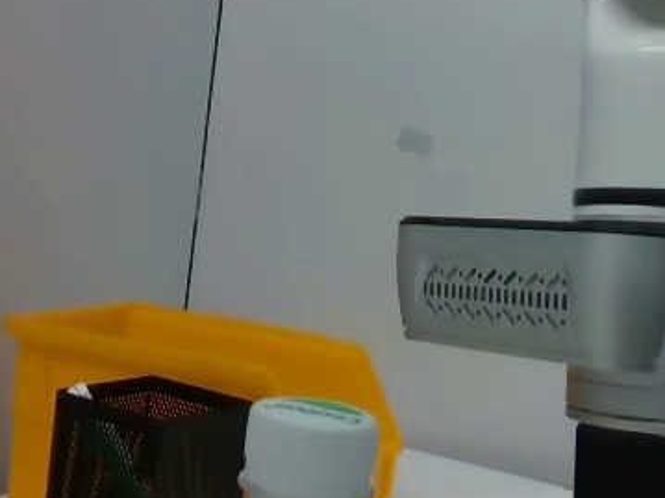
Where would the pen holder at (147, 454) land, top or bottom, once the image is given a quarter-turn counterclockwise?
bottom
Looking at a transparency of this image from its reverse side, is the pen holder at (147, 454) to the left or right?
right
